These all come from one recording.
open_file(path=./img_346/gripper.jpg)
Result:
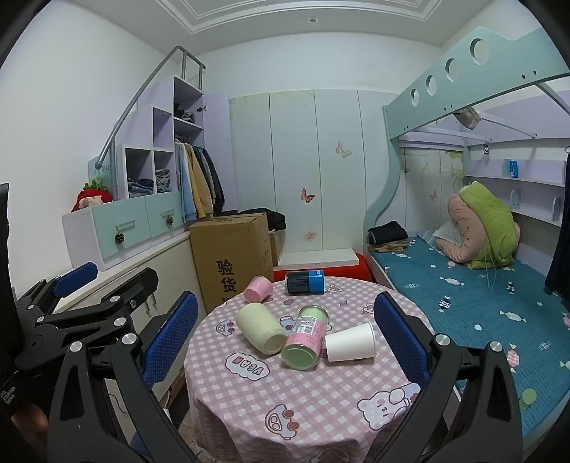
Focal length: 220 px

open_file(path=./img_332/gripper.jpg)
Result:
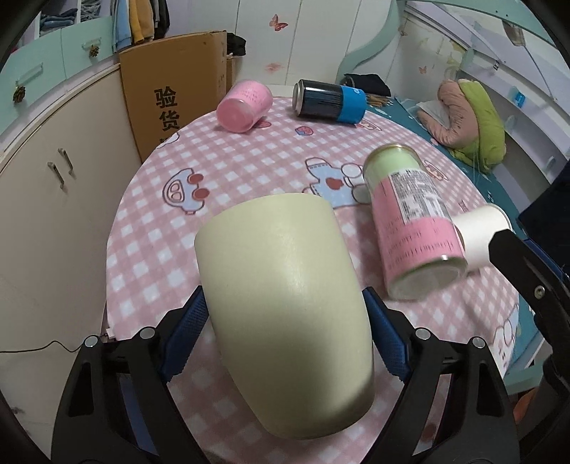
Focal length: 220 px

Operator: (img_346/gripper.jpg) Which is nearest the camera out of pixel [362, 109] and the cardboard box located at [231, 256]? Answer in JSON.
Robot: {"estimate": "cardboard box located at [231, 256]"}
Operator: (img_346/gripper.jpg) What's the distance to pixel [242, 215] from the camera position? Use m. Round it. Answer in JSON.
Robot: {"estimate_m": 1.5}
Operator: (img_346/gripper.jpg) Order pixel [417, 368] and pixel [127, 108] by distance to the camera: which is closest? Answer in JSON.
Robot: {"estimate": "pixel [417, 368]"}
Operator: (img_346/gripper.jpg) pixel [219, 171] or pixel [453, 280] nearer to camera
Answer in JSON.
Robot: {"estimate": "pixel [453, 280]"}
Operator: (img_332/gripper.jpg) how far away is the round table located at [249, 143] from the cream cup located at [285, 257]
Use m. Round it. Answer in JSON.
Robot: {"estimate_m": 0.2}
